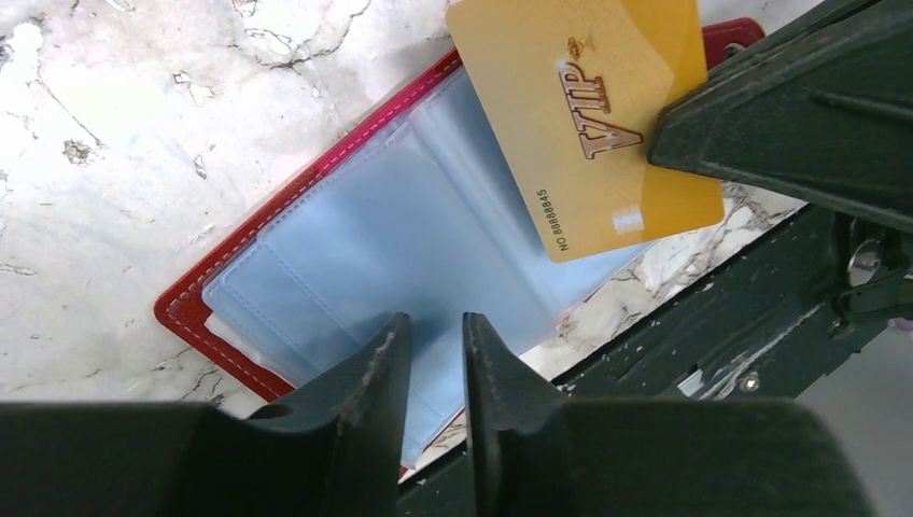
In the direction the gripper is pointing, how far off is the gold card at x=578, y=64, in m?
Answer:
About 0.032 m
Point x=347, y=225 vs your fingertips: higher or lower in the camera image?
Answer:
Higher
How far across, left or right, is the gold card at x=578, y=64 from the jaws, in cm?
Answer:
3.7 cm to the right
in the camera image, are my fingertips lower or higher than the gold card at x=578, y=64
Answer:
Lower
